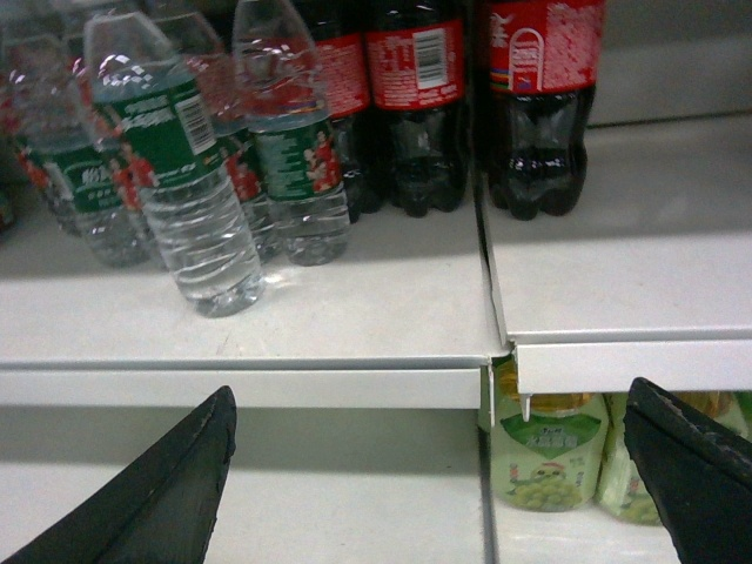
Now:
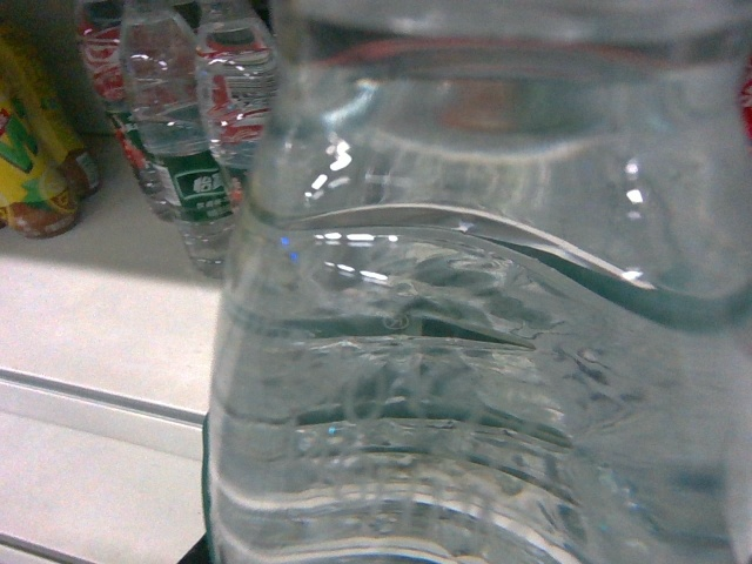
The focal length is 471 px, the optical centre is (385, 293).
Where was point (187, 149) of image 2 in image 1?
[71, 146]
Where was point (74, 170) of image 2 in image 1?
out of view
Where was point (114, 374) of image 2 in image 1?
[20, 347]
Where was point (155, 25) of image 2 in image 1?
[29, 43]
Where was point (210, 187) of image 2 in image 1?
[98, 178]
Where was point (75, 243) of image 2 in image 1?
out of view
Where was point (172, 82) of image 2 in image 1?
[49, 89]
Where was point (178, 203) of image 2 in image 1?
[71, 197]
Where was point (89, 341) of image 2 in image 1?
out of view
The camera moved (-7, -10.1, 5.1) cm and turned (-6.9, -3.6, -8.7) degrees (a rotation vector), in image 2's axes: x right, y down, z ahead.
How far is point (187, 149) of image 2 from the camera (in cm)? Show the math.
Match in image 1: (71, 146)
Lens distortion: small
With the camera's turn undone = (71, 146) rotated by (6.9, 3.6, 8.7) degrees = (127, 43)
Parallax in y = 43 − 149 = -106 px
Pixels from centre = 43 − 293 = -250 px
Depth = (focal length × move down − pixels from centre × move ahead) ÷ parallax = (471 × (-10.1) − (-250) × 5.1) ÷ (-106) = (-4757.1 − (-1275)) ÷ (-106) = -3482.1 ÷ (-106) = 32.9 cm
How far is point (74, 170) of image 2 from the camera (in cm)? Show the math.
Match in image 1: out of view, so can't triangulate
Depth by eye ≈ 48.3 cm
